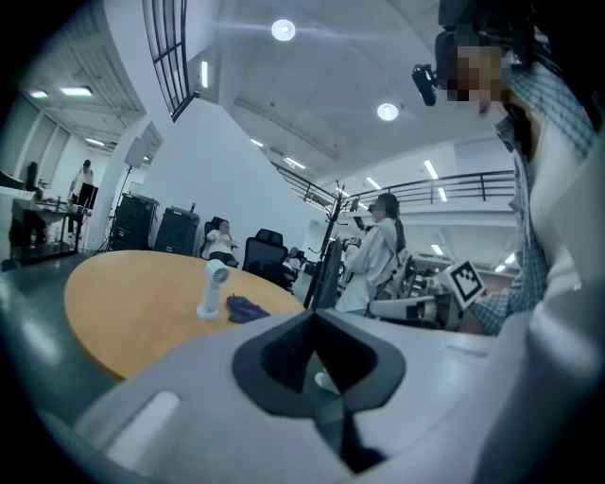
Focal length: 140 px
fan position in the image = (x=213, y=287)
